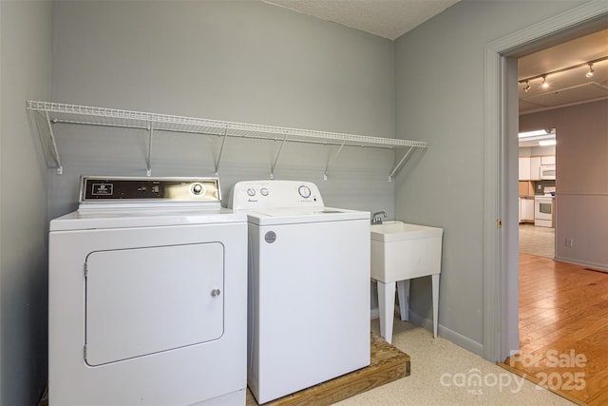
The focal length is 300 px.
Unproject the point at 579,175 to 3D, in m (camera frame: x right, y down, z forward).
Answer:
(4.15, -0.42, 4.57)

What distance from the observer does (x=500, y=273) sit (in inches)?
75.9

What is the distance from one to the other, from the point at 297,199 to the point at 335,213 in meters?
0.51

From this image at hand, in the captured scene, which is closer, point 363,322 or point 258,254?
point 258,254

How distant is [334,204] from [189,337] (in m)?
1.53

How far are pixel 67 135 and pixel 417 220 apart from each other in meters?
2.49

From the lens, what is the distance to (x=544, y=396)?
63.4 inches

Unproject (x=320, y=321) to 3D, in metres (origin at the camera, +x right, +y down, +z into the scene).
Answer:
(0.09, 0.62, 1.57)

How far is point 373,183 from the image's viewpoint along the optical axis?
2.69 m

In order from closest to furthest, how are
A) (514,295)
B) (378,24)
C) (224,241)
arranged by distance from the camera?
(224,241), (514,295), (378,24)

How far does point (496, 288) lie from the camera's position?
193 cm

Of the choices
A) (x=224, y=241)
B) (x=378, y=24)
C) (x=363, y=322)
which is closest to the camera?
(x=224, y=241)

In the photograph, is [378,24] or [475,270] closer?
[475,270]

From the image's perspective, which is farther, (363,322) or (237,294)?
(363,322)

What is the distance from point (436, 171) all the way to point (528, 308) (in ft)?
5.66

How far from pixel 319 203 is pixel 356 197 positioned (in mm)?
556

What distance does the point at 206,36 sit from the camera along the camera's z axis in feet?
6.61

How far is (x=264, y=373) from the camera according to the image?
144cm

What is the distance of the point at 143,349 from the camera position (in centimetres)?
122

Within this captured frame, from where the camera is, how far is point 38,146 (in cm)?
147

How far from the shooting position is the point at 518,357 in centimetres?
200

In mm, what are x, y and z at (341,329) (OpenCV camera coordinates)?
(202, 681, 1633)

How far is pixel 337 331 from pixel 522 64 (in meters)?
3.44
